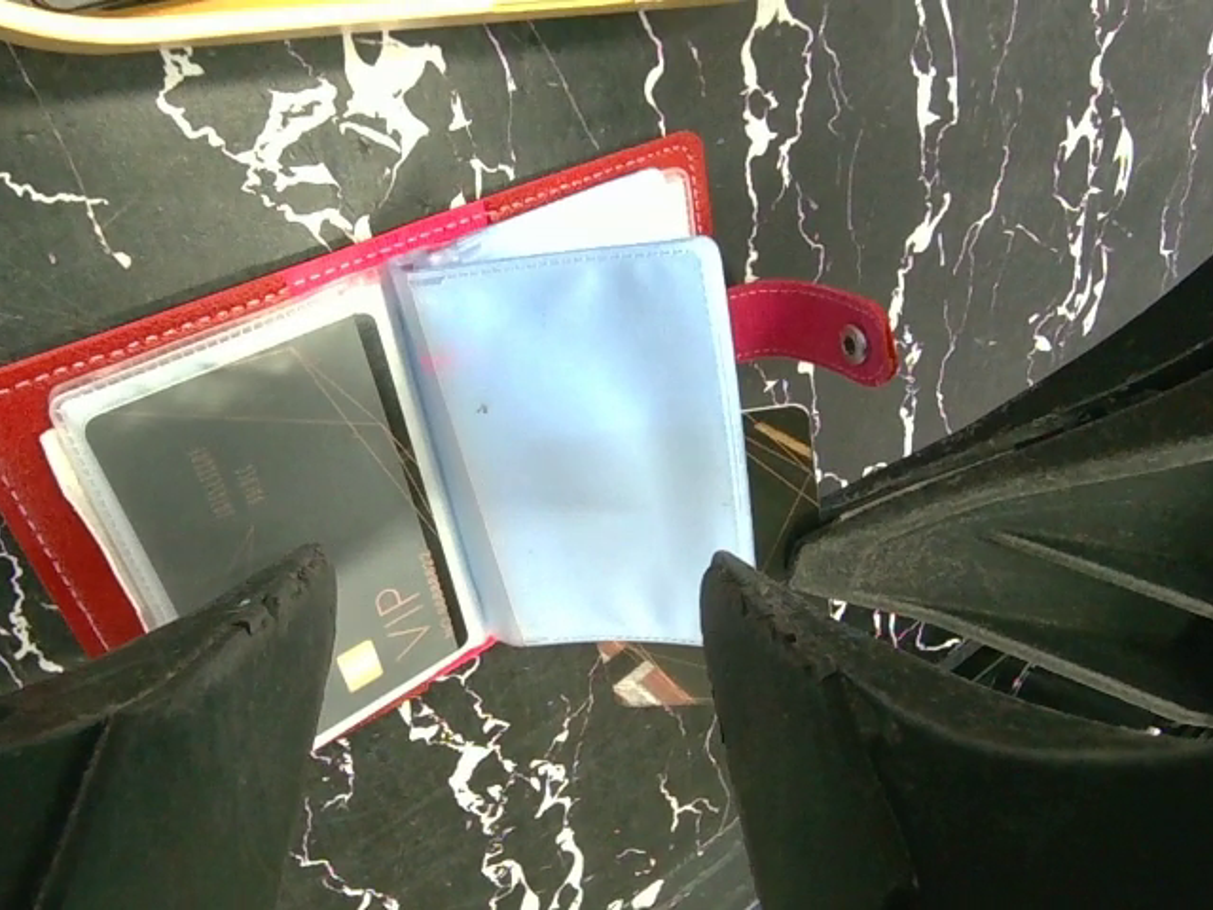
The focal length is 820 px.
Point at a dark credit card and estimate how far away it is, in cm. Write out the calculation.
Pixel: (254, 459)
Edge pixels: (165, 590), (423, 490)
Apparent size = sqrt((423 - 165)^2 + (590 - 490)^2) = 277 px
Actual size ≈ 5.3 cm
Distance = focal length * actual size / apparent size = 820 * 5.3 / 277 = 15.7 cm
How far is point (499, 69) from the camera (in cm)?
15.9
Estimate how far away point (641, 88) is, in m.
0.178
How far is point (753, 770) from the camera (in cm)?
11.4
